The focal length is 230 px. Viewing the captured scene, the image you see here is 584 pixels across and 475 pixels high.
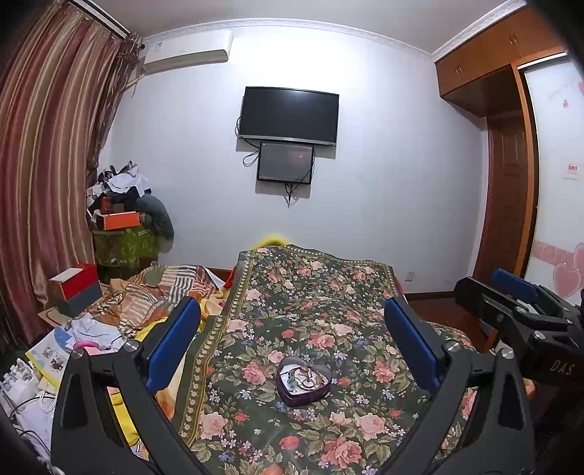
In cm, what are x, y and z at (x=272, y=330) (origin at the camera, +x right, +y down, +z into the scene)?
(-4.9, 22.4, 50.0)

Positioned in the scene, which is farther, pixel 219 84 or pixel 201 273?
pixel 219 84

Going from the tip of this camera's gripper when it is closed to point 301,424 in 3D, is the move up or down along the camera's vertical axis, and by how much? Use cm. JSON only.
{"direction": "down", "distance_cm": 25.6}

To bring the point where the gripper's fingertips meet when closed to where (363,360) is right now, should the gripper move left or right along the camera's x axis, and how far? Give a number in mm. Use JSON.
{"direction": "right", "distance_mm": 149}

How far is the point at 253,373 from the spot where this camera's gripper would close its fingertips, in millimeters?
328

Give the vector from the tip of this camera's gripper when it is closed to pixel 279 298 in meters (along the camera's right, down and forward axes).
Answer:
(-0.051, 0.192, 0.662)

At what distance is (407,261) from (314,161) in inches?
48.09

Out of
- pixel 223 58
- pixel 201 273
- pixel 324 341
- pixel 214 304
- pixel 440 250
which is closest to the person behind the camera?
pixel 324 341

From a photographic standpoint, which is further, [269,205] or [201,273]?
[269,205]

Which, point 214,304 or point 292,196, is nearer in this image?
point 214,304

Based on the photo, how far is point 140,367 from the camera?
0.199 feet

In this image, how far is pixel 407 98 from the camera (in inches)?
61.58

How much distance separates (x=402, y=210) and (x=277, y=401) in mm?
1824

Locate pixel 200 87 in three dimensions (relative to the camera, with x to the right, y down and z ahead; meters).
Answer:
(-0.789, -1.262, 1.493)

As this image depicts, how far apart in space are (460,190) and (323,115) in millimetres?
1518

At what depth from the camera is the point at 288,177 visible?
1610 mm

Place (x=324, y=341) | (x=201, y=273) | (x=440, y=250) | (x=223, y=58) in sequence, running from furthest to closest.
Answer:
(x=440, y=250) > (x=223, y=58) > (x=201, y=273) > (x=324, y=341)

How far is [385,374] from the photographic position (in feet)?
1.215

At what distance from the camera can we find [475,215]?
1798mm

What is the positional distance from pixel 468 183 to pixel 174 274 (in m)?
2.634

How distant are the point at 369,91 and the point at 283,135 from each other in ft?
2.854

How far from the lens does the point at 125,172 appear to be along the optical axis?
1.370m

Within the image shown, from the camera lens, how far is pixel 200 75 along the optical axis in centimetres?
146.7

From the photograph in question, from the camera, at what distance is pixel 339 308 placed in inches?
26.68

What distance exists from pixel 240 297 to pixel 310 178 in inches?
44.89

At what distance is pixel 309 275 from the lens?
3.192ft

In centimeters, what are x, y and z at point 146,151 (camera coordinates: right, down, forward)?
(-129.9, -74.1, 157.0)
